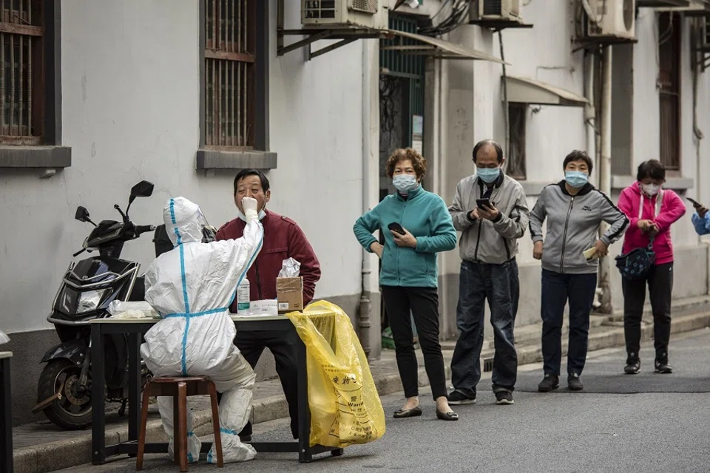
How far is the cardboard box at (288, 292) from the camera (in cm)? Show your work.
Endpoints: (289, 277), (289, 312)
True size ≈ 20.2 cm
Apparent size = 312 − 277 = 35 px
Focal length ≈ 2710 px
Distance = focal length × true size / apparent size = 2710 × 20.2 / 35 = 1564.1 cm
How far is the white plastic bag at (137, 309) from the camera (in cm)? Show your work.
Endpoints: (108, 311), (157, 312)
True size ≈ 29.3 cm
Apparent size = √((157 − 108)² + (312 − 311)²) = 49 px
Distance = focal length × true size / apparent size = 2710 × 29.3 / 49 = 1620.5 cm
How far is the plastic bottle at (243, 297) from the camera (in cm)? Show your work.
Endpoints: (243, 278), (244, 313)
True size ≈ 20.9 cm
Apparent size = √((244 − 243)² + (313 − 278)²) = 35 px
Distance = focal length × true size / apparent size = 2710 × 20.9 / 35 = 1618.3 cm
